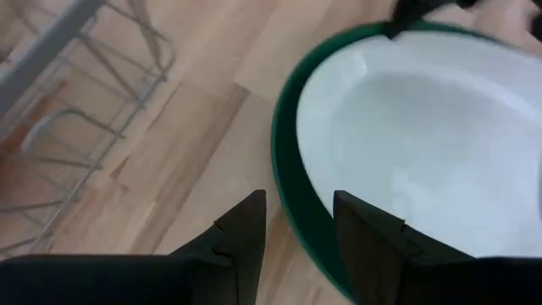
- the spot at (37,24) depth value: 239mm
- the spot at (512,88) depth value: 241mm
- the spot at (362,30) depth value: 241mm
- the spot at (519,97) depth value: 241mm
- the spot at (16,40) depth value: 234mm
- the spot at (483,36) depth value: 243mm
